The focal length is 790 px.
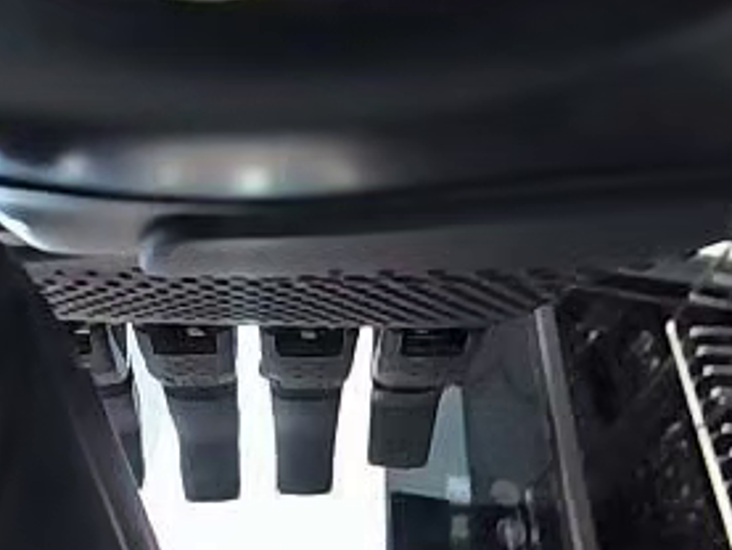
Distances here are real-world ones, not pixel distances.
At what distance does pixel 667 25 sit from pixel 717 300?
54.2 centimetres

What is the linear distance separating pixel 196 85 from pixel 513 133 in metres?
0.02

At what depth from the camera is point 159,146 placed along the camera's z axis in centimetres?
5.5

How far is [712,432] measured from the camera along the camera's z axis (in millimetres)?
492

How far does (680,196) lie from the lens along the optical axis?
0.07m

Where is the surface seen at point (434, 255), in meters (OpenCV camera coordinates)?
(0.006, -0.001, 0.069)

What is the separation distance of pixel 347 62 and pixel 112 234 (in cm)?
2.4

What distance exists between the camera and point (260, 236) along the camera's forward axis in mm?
64

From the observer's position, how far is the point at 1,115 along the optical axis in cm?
5.1

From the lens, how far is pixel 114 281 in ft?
0.28

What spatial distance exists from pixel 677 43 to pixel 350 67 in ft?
0.07

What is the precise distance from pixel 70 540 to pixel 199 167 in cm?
3.1

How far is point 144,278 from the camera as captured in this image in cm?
8.8

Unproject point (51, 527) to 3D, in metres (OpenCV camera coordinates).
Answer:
(-0.024, 0.019, 0.058)

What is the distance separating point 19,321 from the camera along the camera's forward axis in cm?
6.0

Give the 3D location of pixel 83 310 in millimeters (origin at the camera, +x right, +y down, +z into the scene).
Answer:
(-34, 4, 94)

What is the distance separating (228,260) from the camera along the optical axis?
0.07 m
